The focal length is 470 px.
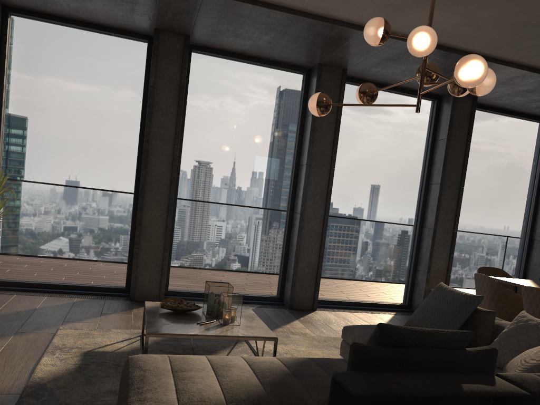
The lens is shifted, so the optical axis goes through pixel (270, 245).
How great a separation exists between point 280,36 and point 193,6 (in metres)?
0.96

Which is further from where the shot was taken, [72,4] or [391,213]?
[391,213]

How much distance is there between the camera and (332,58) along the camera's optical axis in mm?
5344

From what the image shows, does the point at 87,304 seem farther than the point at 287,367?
Yes

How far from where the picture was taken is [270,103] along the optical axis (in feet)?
18.9

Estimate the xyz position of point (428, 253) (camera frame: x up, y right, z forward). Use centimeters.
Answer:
(-12, 215, 632)

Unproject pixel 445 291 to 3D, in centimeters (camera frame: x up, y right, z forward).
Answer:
(-37, 142, 375)

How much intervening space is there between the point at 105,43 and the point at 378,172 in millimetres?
3684

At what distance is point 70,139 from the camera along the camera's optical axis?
5.20m

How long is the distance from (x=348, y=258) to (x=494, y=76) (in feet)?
11.4

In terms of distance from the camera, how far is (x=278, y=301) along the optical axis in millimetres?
6045

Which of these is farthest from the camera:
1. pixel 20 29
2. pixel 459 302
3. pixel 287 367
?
pixel 20 29

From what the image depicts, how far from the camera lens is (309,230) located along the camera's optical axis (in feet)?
19.1

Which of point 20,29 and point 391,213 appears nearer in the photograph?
point 20,29

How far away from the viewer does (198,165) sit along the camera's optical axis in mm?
5615

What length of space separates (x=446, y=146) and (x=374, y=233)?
58.2 inches

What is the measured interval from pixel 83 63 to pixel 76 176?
48.9 inches

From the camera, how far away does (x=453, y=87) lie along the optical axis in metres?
3.63

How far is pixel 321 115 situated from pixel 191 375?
92.7 inches

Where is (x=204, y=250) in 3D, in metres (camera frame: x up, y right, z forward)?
(-0.06, -0.80, 5.75)

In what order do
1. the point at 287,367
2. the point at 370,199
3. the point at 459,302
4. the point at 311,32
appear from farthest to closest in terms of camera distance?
the point at 370,199, the point at 311,32, the point at 459,302, the point at 287,367

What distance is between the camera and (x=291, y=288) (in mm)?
5800

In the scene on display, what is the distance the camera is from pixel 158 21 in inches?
190
